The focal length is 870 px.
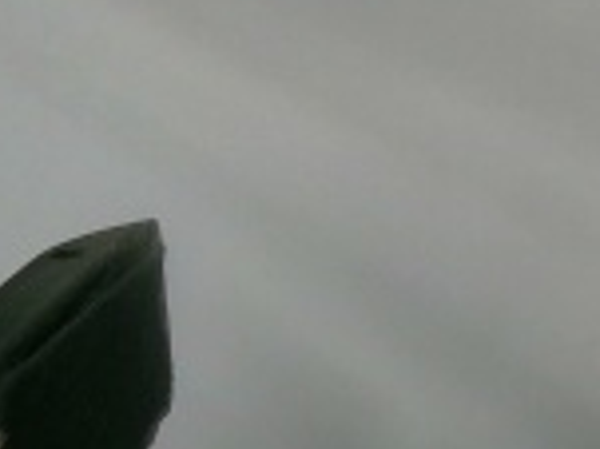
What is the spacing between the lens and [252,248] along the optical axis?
180mm

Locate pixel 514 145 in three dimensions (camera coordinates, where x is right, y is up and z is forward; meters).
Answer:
(0.048, 0.018, 0.186)

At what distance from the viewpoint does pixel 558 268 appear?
166 millimetres

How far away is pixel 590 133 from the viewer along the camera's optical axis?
0.605ft

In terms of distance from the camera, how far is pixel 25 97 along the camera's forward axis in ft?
0.71

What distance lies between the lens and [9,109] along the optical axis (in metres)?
0.21

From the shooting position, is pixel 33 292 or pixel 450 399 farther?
pixel 450 399

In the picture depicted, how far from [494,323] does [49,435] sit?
10.4cm

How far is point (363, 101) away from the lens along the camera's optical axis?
0.657 feet

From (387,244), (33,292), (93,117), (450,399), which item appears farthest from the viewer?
(93,117)

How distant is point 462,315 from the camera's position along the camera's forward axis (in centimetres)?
16.3

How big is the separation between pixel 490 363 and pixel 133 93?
0.11 m

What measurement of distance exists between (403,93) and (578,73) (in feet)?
0.14

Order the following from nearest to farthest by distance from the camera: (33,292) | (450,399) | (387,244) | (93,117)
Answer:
(33,292)
(450,399)
(387,244)
(93,117)

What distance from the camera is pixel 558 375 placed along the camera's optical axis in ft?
0.50

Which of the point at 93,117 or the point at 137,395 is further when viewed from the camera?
the point at 93,117

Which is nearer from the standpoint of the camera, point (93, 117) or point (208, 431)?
point (208, 431)

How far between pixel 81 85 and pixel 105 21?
2.2 centimetres

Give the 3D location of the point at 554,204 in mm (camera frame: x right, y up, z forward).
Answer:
(53, 4, 175)

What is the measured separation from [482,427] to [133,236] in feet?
0.27

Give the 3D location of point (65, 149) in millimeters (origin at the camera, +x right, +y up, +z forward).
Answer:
(-51, 17, 204)

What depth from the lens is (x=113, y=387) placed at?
0.278 feet

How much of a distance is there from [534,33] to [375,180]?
59 millimetres
